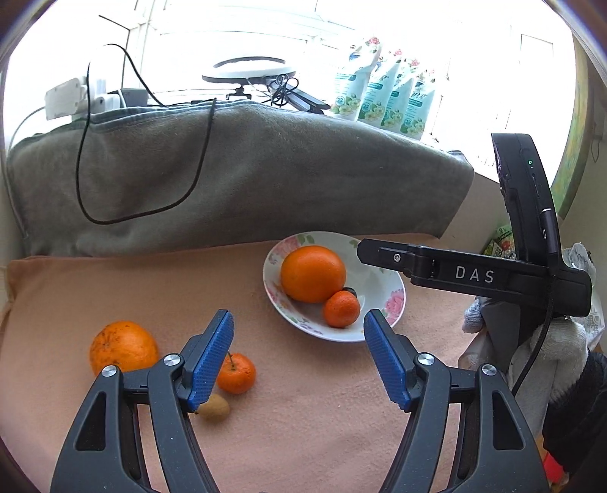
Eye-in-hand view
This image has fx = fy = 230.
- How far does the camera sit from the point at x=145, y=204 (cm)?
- 22.8 cm from the camera.
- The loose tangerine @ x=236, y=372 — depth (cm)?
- I'd estimate 16.9 cm.
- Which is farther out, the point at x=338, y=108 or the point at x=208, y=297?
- The point at x=338, y=108 is deeper.
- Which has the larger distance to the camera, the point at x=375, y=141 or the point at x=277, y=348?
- The point at x=375, y=141.
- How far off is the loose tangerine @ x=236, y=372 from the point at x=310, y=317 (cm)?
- Estimated: 10.2 cm.
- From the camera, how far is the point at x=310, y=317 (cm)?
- It's roughly 24.3 cm from the lens.
